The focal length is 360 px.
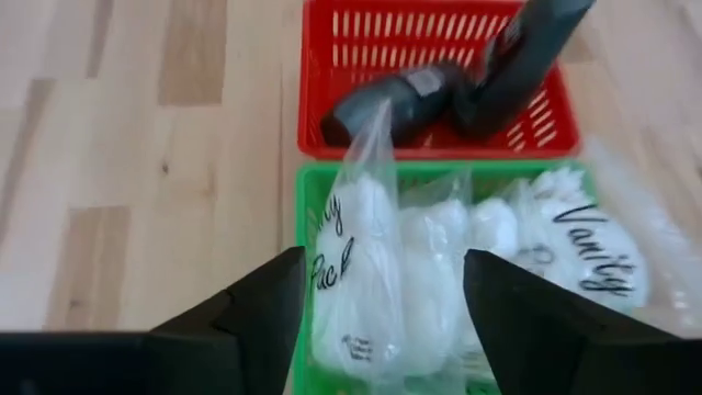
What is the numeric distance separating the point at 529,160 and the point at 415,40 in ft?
0.39

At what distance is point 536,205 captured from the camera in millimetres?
167

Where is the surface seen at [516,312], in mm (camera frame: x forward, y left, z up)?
(78, -36, -25)

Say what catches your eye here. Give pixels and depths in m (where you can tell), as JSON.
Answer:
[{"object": "red tray", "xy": [318, 66]}, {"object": "green tray", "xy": [301, 188], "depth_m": 0.173}]

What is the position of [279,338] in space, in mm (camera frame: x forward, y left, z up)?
(80, 16, -31)

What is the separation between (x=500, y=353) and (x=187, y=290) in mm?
178

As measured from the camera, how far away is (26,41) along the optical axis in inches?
10.17

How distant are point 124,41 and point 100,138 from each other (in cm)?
8.2

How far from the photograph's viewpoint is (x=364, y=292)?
0.489ft

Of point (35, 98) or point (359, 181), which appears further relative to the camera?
point (35, 98)

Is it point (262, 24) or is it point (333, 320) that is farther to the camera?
point (262, 24)

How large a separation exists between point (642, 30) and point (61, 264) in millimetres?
456

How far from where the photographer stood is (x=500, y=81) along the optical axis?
193mm

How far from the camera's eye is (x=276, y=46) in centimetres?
26.8

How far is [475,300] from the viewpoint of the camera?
0.316 ft

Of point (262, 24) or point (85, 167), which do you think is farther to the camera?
point (262, 24)

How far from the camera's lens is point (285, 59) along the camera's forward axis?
265 mm

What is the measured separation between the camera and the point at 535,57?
0.17m
